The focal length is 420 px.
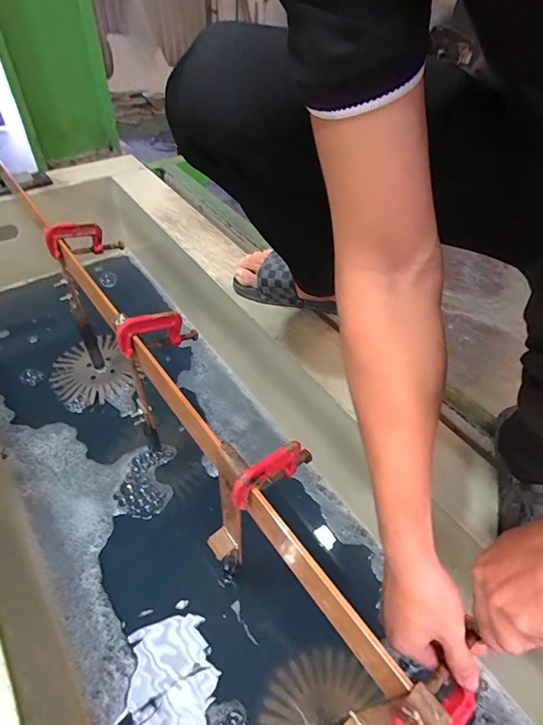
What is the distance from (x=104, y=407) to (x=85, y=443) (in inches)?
4.00

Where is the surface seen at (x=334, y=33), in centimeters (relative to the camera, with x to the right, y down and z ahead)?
(3.2, -16.6, 21.0)

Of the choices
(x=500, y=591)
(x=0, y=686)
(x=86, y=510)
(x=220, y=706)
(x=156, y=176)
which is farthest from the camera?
(x=156, y=176)

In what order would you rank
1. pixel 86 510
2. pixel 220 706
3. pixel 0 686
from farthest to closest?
pixel 86 510, pixel 220 706, pixel 0 686

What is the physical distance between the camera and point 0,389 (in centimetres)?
89.3

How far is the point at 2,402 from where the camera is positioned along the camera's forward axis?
84.9 centimetres

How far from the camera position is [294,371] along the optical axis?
1065mm

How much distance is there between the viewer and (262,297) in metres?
0.779

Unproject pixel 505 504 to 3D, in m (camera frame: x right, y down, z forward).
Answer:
(0.282, 0.171, 0.502)

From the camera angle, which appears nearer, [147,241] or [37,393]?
[37,393]

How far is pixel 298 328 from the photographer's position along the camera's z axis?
0.738 meters

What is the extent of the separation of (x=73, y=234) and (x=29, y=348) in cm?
61.5

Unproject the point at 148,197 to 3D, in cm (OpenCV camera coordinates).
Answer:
(-30.9, -41.5, 104.6)

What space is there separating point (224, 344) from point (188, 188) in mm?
445

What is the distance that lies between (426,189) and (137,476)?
696 mm

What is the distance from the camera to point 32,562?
65.4 centimetres

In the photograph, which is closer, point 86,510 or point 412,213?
point 412,213

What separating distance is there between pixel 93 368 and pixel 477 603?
33.58 inches

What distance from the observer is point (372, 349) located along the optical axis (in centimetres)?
30.0

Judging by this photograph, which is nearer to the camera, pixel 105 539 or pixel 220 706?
pixel 220 706

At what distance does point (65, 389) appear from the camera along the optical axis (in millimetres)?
908

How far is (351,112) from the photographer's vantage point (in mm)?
233

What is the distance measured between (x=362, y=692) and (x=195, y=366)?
2.229 ft
